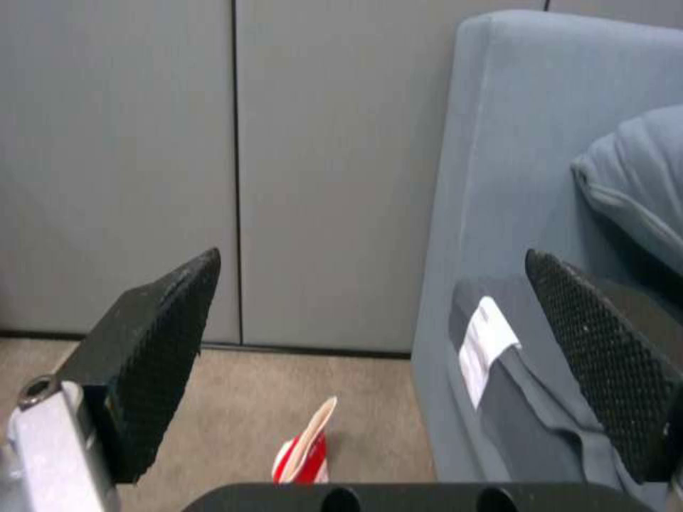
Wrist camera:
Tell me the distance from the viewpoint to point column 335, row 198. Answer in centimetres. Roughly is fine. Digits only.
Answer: 74
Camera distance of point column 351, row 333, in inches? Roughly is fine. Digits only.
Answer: 34
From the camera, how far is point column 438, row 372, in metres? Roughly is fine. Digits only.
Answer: 0.63
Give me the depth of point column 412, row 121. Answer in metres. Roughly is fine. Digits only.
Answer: 0.70
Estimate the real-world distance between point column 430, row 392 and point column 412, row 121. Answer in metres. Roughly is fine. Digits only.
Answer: 0.40
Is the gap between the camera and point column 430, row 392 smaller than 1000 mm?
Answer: yes
